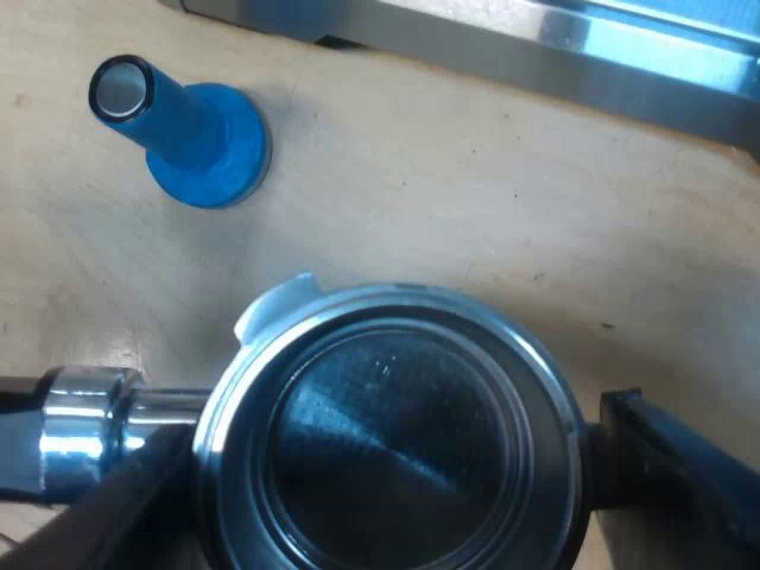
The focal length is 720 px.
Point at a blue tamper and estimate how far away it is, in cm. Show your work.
Location: (204, 137)
Opposite edges: (90, 106), (267, 164)
Size in pixels = √((267 − 90)² + (164 − 106)²) = 186 px
True size ≈ 7.1 cm
Depth = focal length × true size ÷ size in pixels = 720 × 7.1 ÷ 186 = 27.5 cm
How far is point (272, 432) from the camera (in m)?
0.115
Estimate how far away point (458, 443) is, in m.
0.120
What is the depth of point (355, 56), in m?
0.293
